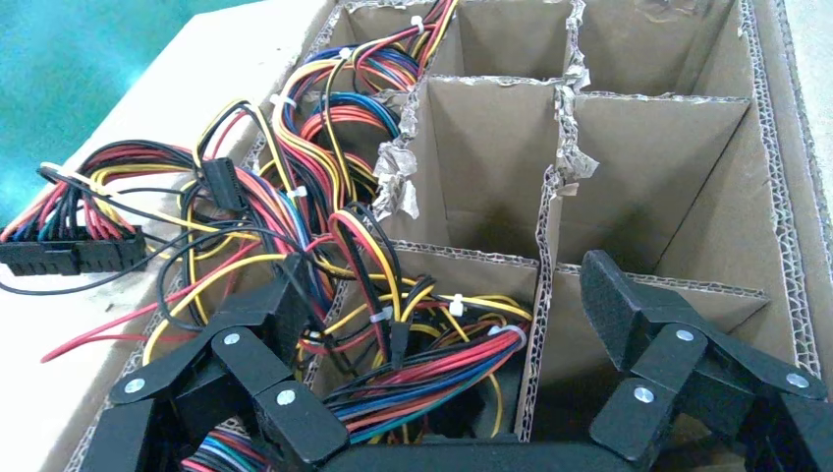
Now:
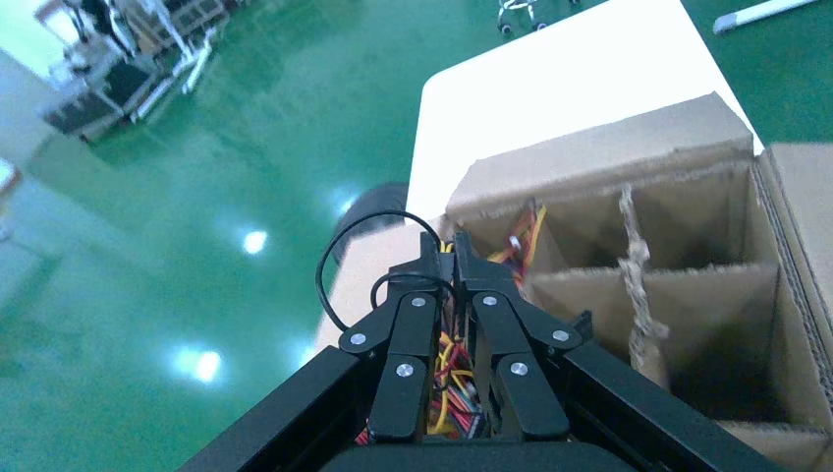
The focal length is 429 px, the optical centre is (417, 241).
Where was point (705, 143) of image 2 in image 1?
out of view
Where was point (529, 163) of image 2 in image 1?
out of view
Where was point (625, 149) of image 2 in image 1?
out of view
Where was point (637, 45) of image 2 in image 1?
out of view
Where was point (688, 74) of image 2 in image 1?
out of view
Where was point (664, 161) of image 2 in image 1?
out of view
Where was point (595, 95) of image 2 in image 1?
out of view
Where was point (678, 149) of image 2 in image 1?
out of view
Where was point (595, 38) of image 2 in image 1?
out of view
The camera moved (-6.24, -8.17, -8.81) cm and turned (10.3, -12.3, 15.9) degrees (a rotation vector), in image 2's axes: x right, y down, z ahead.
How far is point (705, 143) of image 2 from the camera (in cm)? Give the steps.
Match in image 1: out of view, so can't triangulate
Estimated depth ~ 33.0 cm
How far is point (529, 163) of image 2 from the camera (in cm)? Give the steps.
Match in image 1: out of view, so can't triangulate
Estimated depth ~ 41.7 cm
